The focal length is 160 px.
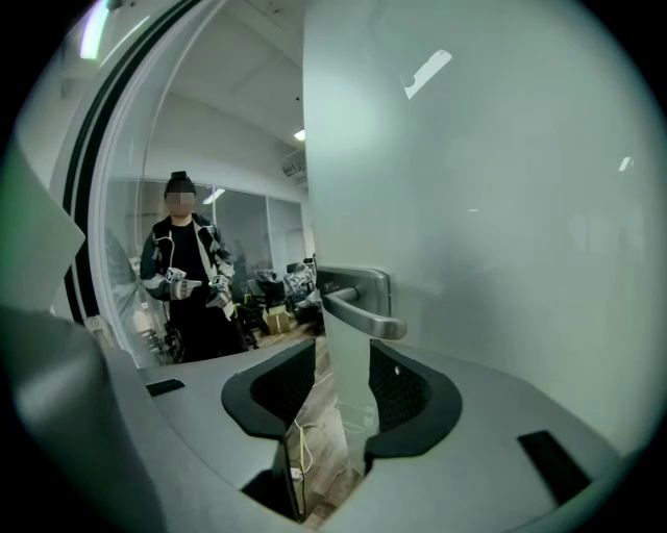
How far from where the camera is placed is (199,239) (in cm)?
80.4

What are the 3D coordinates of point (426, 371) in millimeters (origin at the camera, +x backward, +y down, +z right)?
(-58, 49, 42)

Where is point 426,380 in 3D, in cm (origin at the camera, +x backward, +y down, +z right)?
(-5.3, 5.0, 3.9)

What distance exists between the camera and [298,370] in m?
0.08

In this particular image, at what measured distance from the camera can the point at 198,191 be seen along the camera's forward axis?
2078mm

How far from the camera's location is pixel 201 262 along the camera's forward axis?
79.2cm

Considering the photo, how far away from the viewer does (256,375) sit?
0.192ft

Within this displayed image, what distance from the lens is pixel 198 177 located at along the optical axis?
6.474 ft

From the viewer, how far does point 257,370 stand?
63mm

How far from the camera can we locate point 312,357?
3.73 inches

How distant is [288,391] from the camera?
2.80 inches
